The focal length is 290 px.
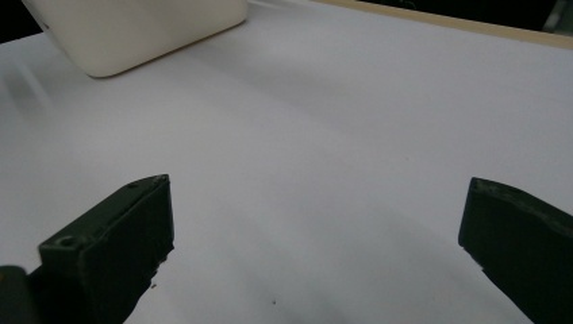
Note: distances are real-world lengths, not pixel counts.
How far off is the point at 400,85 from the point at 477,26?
0.19 meters

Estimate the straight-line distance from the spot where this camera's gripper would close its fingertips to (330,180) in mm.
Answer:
95

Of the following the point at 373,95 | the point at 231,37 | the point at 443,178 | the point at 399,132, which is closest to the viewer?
the point at 443,178

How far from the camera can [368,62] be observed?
0.32 m

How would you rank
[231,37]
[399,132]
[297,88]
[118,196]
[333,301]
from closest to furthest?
[118,196] < [333,301] < [399,132] < [297,88] < [231,37]

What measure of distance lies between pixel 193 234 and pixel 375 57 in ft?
0.88

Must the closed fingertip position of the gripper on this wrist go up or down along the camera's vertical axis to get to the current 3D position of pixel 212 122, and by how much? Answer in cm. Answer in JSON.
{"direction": "up", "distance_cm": 4.2}

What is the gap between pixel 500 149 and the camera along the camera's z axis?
0.21 m

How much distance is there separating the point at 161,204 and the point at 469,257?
0.519ft

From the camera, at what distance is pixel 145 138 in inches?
10.16

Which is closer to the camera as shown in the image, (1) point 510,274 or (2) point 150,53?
(1) point 510,274

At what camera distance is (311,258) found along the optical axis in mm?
164

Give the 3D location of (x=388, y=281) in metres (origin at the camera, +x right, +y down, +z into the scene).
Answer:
(0.053, 0.062, 0.151)

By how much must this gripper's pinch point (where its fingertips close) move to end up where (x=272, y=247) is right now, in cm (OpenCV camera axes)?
(-1.7, 4.4, 5.9)

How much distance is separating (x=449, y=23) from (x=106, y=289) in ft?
1.50

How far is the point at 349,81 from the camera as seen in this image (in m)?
0.30

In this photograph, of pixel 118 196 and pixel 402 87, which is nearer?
pixel 118 196

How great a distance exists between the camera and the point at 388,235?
0.17m

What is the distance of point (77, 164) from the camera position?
24.1 centimetres

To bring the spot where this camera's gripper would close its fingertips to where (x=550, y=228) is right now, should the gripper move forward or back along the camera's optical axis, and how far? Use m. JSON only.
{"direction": "back", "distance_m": 0.049}

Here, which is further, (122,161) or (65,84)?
(65,84)

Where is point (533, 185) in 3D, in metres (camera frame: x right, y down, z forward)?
(0.158, 0.015, 0.186)

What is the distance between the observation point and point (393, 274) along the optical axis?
15.3 cm

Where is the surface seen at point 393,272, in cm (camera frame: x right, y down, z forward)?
(5.7, 5.8, 15.5)

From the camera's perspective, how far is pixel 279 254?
0.551 feet

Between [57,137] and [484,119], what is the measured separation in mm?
377

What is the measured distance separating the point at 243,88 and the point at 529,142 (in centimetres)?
24.8
